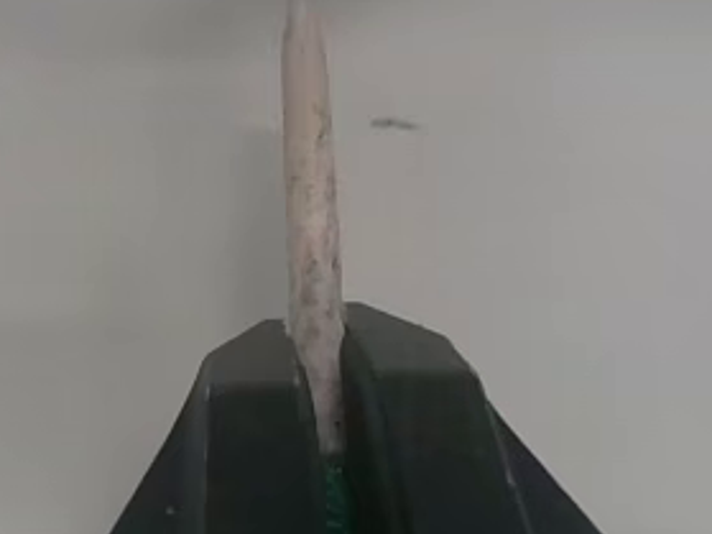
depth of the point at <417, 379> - 8 centimetres
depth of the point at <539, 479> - 7 centimetres
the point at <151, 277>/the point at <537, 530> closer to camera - the point at <537, 530>
